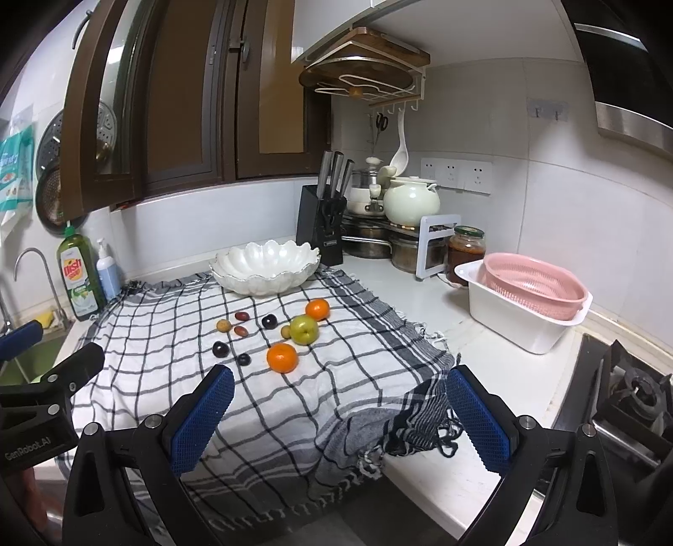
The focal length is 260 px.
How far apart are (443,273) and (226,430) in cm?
65.2

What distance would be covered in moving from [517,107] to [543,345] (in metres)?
0.57

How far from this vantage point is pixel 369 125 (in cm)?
77.7

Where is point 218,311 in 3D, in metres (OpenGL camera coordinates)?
(-0.263, -0.047, -0.512)

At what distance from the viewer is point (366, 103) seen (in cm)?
75.0

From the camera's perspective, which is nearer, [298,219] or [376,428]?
[376,428]

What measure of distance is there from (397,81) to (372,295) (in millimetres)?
587

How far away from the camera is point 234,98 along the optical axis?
608 millimetres

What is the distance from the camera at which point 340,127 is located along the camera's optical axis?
79.6 centimetres

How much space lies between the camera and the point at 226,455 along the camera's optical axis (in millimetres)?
268

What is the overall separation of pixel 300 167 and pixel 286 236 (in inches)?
10.11

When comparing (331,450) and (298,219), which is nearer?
(331,450)

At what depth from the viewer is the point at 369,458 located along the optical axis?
0.24 metres

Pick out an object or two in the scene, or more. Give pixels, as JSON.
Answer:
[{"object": "stove", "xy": [631, 398]}]

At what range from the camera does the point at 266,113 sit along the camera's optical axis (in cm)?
70.0

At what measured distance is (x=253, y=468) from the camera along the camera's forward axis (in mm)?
302

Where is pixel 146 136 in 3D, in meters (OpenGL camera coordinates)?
(-0.636, 0.500, -0.556)

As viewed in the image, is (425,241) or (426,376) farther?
(425,241)
